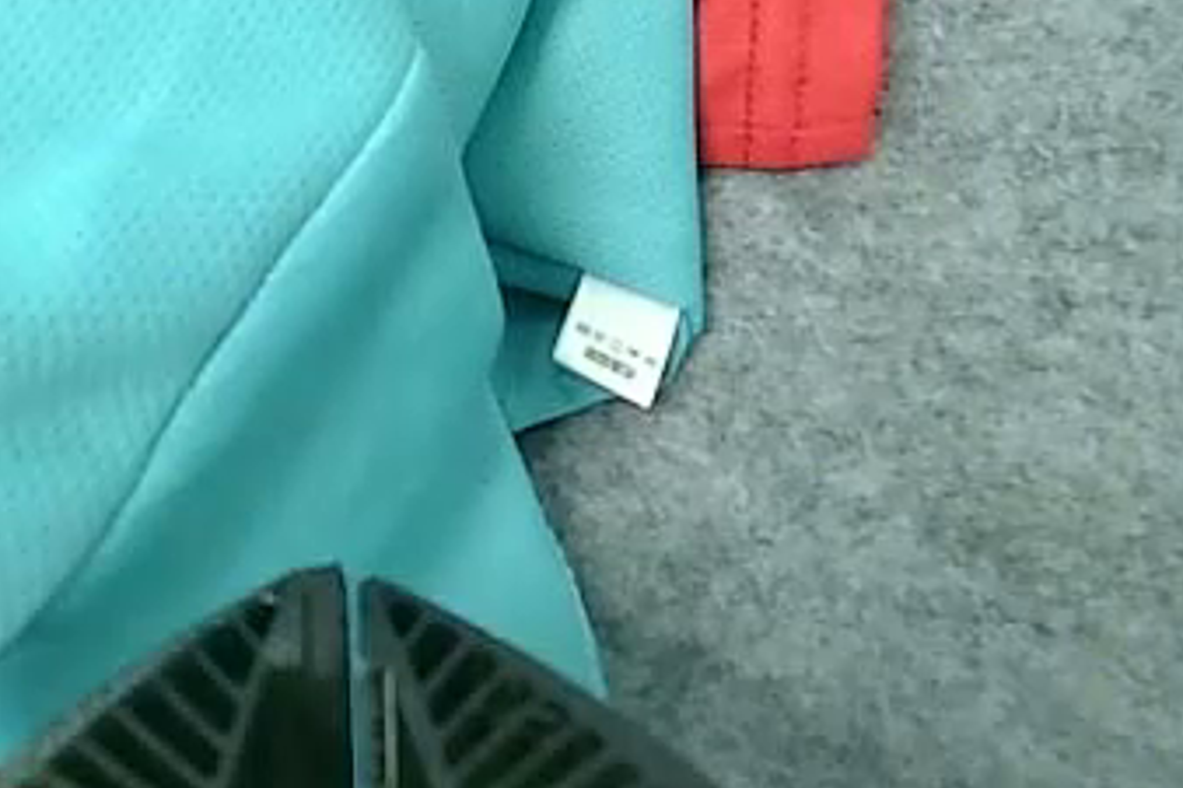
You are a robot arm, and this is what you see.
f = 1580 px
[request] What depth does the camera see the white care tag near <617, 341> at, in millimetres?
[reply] 192 millimetres
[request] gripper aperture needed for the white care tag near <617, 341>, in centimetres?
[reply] 1.3 centimetres
